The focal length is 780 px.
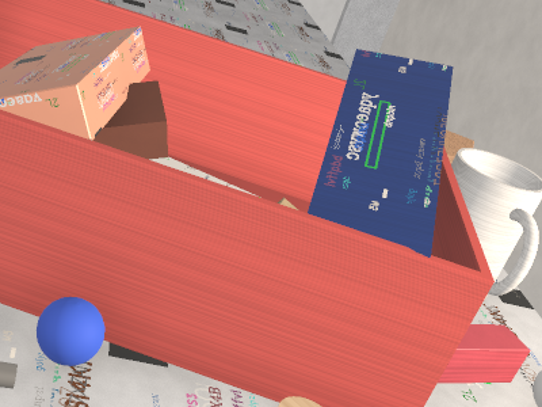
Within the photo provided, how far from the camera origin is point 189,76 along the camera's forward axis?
2.290ft

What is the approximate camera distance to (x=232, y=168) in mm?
732

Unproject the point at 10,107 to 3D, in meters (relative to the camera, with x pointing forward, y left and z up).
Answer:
(0.455, 0.156, 0.058)

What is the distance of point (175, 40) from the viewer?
68.5cm

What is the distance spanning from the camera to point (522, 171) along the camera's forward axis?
685mm

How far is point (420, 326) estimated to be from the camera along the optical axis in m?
0.45

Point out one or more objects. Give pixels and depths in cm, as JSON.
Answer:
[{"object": "ball", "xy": [71, 331], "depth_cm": 41.3}]

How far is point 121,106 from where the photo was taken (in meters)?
0.54

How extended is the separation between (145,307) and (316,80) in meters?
0.31

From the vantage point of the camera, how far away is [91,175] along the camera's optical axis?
0.42 metres

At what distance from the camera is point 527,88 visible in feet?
4.00

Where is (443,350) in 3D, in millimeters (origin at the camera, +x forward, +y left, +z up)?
(450, -93, -81)
